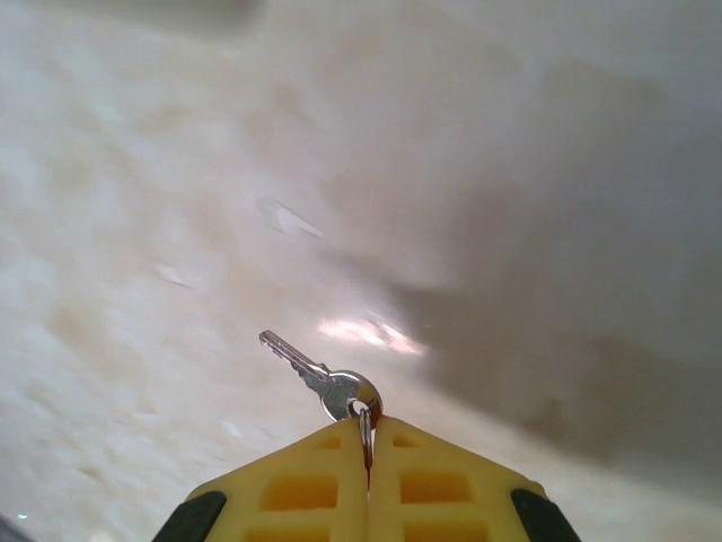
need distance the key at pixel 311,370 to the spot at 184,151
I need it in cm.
6.9 cm
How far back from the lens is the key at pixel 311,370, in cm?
11.9 cm
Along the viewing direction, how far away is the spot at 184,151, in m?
0.122 m
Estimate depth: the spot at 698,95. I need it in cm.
6.7 cm
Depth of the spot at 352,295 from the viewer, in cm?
10.9 cm
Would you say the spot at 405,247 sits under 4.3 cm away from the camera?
No
